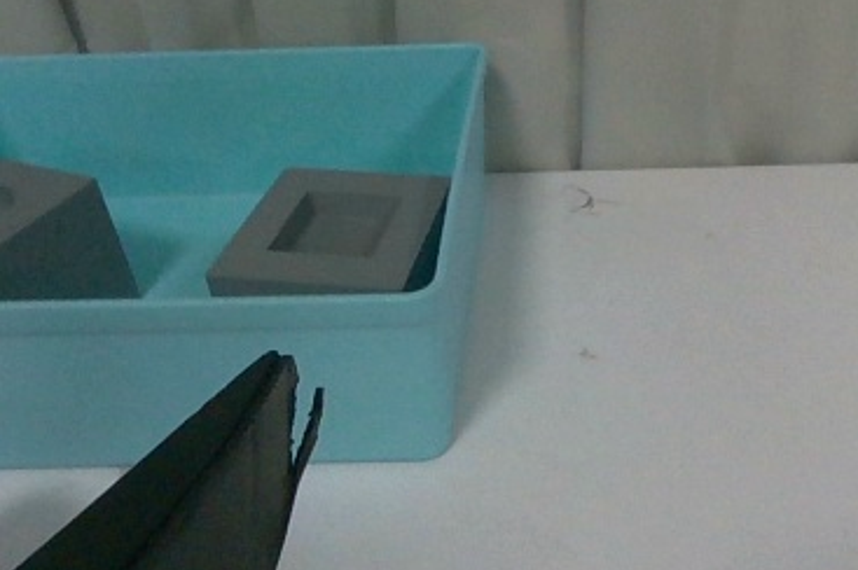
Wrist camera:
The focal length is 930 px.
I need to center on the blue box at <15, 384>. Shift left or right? Easy: left.
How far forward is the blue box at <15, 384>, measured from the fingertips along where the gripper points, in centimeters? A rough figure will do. About 21 cm, forward only.
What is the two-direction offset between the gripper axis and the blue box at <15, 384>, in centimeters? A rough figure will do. Move the gripper 24 cm left and 21 cm down.
